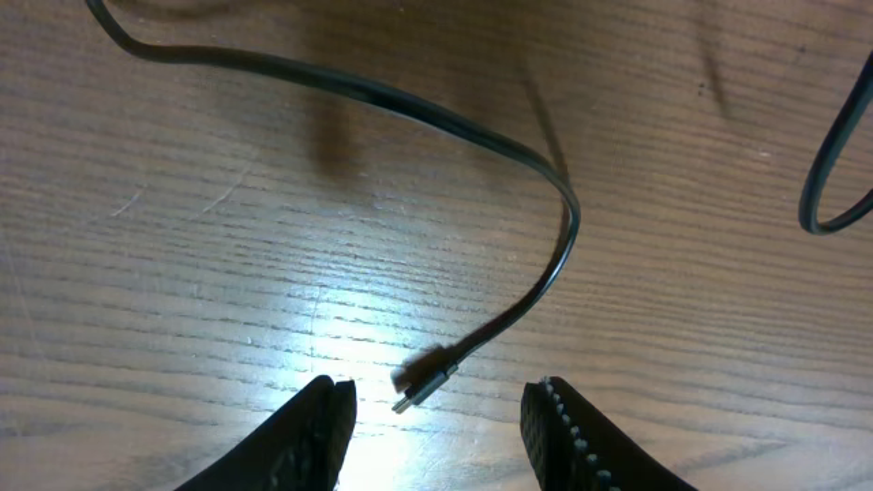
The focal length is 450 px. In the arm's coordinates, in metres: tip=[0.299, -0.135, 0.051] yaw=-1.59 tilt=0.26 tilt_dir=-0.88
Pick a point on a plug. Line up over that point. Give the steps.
Plug: at (426, 373)
Where the gripper would land: (401, 292)
Offset right in the picture ≈ 0.009 m
Offset up in the picture ≈ -0.034 m
Picture right, in the arm's axes = (cos(yaw), sin(yaw)) = (cos(-1.59), sin(-1.59)) = (-0.019, -1.000)
Picture up, in the arm's axes = (-sin(yaw), cos(yaw)) = (1.000, -0.019)
Move = offset right * picture right + offset up * picture up = 0.009 * (-0.019, -1.000) + (-0.034) * (1.000, -0.019) = (-0.034, -0.008) m
Goal = tip + move = (0.299, -0.135) + (-0.034, -0.008) = (0.265, -0.143) m
Length of the move = sqrt((-0.034)^2 + (-0.008)^2) = 0.035 m
Lined up to begin with (within 0.02 m)? 0.035 >= 0.02, so no
